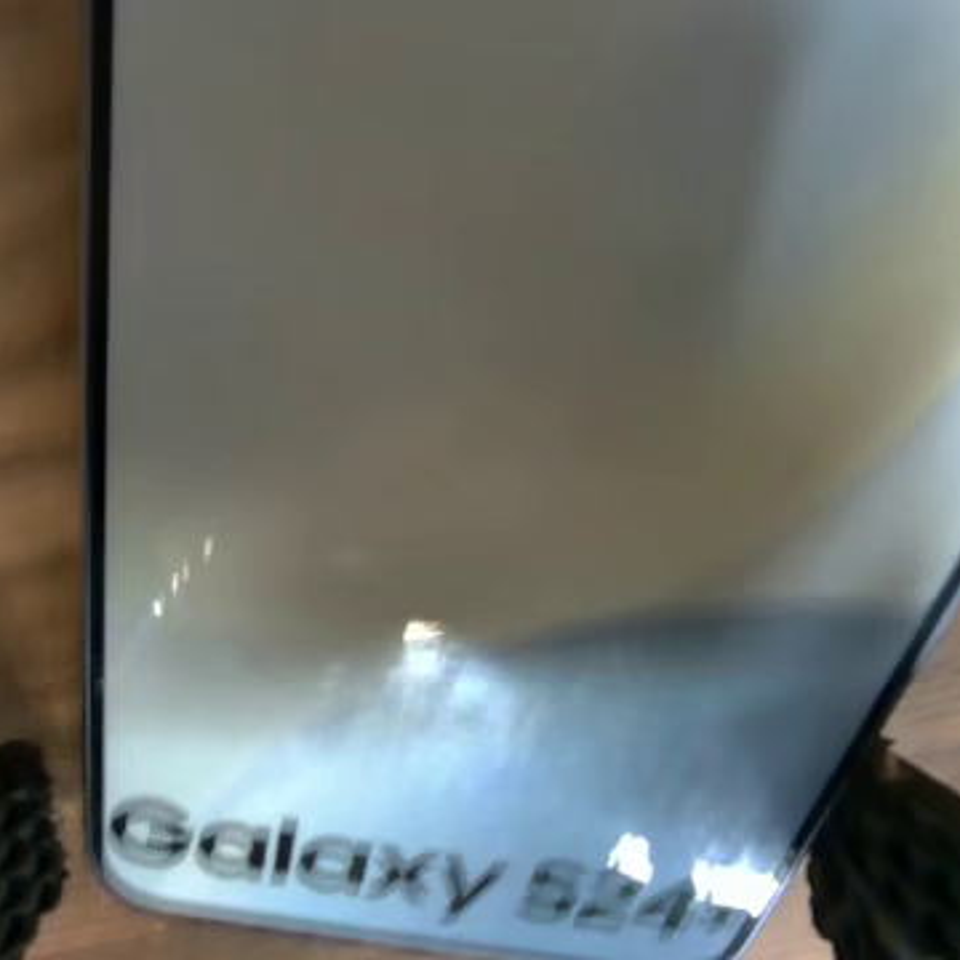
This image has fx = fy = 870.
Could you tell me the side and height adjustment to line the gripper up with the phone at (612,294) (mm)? right 17 millimetres, up 55 millimetres
